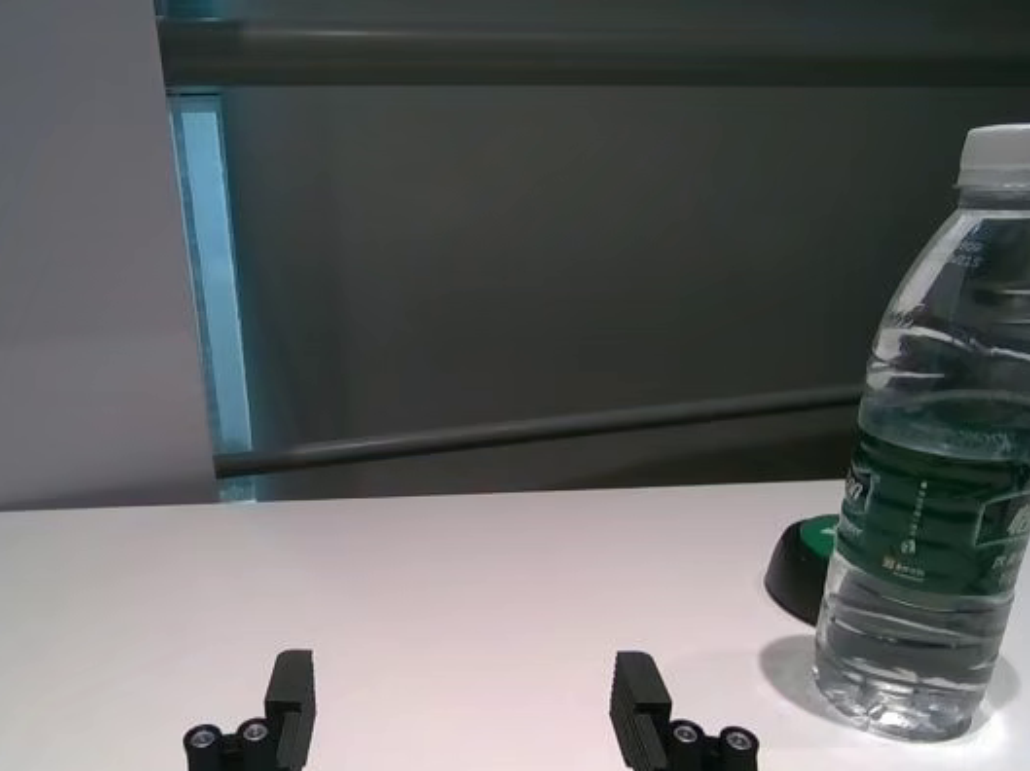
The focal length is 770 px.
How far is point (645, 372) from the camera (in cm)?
91.8
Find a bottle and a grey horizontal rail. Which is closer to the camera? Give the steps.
Bottle: at (951, 458), depth ≈ 25.9 cm
Grey horizontal rail: at (770, 403), depth ≈ 83.2 cm
Compare the depths: 25.9 < 83.2
Closer to the camera: bottle
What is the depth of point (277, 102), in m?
0.752
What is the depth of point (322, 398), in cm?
86.7
